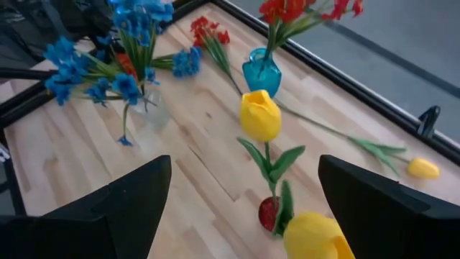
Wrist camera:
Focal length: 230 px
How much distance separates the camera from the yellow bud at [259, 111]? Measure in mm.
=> 171 mm, roughly.
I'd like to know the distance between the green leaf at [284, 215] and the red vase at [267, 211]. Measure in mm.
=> roughly 116 mm
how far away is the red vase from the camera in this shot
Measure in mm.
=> 324 mm, roughly.
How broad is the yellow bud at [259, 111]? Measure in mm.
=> It measures about 31 mm.
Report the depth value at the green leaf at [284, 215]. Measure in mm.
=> It's roughly 214 mm from the lens.
